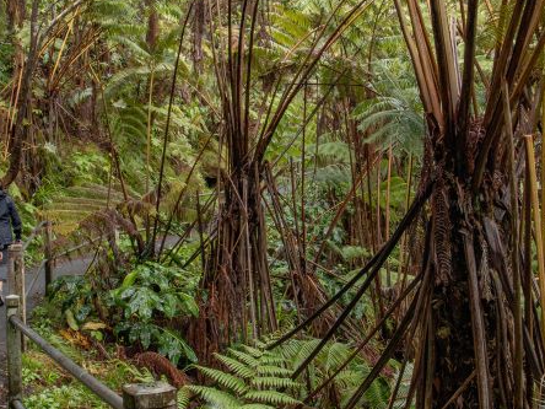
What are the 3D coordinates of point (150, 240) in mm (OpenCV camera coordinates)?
(-1174, 337, 7027)

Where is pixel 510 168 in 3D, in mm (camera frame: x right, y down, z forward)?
(876, -135, 2764)

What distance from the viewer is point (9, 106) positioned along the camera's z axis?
11.3m

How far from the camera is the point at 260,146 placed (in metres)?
5.26

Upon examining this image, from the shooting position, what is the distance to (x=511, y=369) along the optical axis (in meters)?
2.74

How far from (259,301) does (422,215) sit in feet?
7.41

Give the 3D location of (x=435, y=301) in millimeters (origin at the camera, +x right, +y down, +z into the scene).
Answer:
(605, 360, 2809)

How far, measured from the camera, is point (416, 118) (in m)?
4.60

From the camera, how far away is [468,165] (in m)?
2.77

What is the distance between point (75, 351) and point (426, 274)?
4.28 metres

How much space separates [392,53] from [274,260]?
2.94m

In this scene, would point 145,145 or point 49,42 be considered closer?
point 145,145

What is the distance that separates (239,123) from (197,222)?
5.24 ft

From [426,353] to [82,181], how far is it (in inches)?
399

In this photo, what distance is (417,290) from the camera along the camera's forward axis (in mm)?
2907

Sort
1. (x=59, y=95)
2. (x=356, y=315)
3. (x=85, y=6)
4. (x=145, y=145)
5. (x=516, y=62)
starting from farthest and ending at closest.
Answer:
(x=59, y=95) > (x=85, y=6) > (x=145, y=145) > (x=356, y=315) > (x=516, y=62)

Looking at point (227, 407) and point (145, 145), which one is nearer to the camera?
point (227, 407)

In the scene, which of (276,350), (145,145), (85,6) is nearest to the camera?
(276,350)

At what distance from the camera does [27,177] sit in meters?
11.4

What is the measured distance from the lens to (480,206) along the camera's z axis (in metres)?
2.78

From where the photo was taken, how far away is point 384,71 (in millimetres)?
6875

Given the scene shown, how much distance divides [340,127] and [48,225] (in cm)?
399

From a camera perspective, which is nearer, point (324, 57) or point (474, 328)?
point (474, 328)
